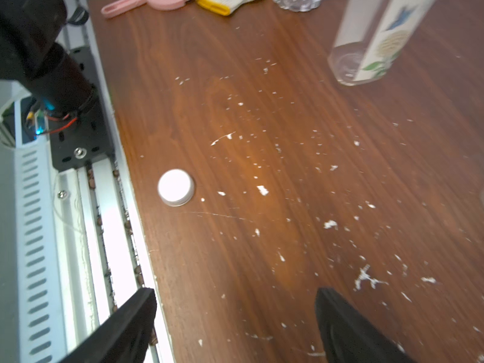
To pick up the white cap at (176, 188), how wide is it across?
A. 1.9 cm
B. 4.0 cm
B
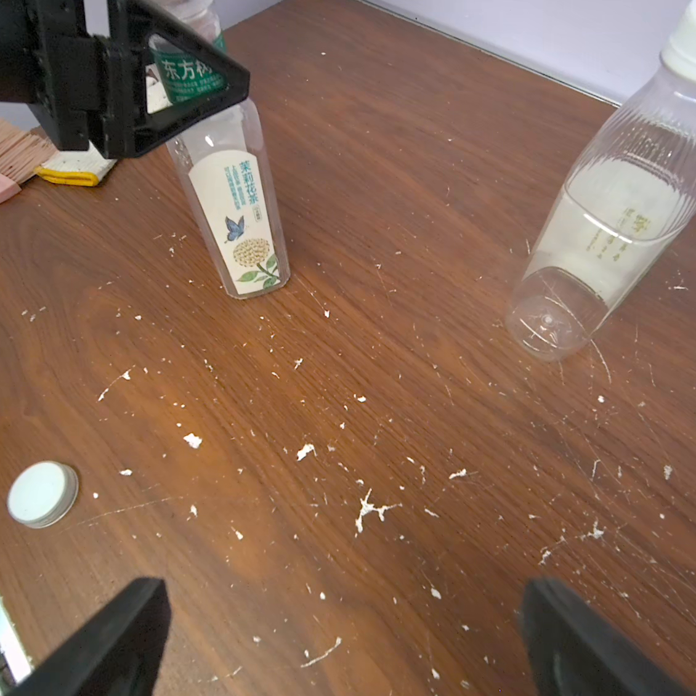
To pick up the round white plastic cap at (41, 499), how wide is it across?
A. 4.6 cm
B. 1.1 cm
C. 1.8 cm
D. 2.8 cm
A
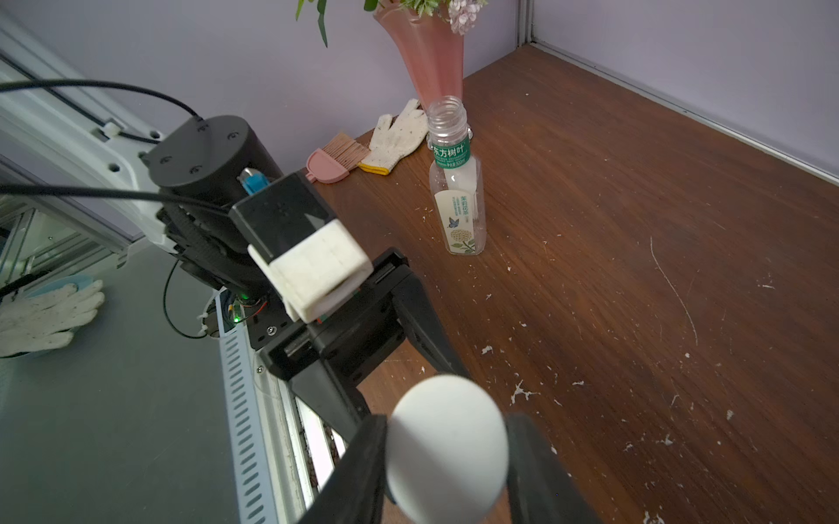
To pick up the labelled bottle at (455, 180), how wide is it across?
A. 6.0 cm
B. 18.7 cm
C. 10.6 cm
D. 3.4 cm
A
